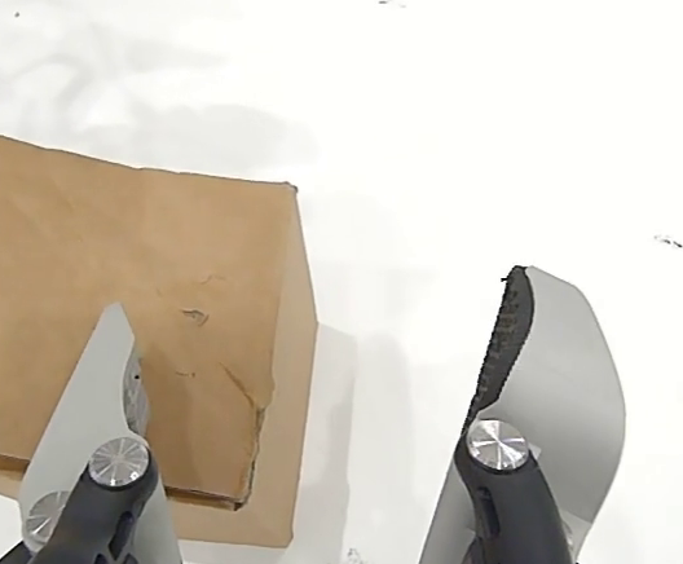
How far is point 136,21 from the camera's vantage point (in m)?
0.321

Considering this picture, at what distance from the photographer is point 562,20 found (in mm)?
301

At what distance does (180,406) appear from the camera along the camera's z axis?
0.422 ft

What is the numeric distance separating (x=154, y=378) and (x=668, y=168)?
0.727 feet

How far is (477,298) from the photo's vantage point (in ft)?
0.762

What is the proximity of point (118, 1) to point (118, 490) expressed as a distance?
1.041 ft

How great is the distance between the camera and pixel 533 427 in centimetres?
8.7

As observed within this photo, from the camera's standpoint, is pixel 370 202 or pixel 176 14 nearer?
pixel 370 202

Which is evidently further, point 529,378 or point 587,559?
point 587,559

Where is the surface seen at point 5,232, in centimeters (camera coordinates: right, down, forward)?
(-7.6, -1.1, 13.6)

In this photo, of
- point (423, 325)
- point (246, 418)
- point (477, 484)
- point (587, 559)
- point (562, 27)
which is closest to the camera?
point (477, 484)

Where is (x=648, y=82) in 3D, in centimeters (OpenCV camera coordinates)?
(13.1, -8.7, 27.8)

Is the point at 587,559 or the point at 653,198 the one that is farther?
the point at 653,198

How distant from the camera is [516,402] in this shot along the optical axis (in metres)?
0.088

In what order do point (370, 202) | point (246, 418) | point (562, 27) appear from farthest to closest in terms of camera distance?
point (562, 27), point (370, 202), point (246, 418)

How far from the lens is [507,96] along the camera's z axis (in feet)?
0.916

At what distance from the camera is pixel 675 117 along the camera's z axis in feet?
0.880

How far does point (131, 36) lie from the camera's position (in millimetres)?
316

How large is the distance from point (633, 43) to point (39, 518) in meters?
0.305

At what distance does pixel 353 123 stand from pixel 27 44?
179 mm

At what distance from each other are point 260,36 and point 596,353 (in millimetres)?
265

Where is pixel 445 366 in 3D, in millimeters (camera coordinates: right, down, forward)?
(32, 31, 220)

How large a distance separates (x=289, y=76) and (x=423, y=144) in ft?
0.244
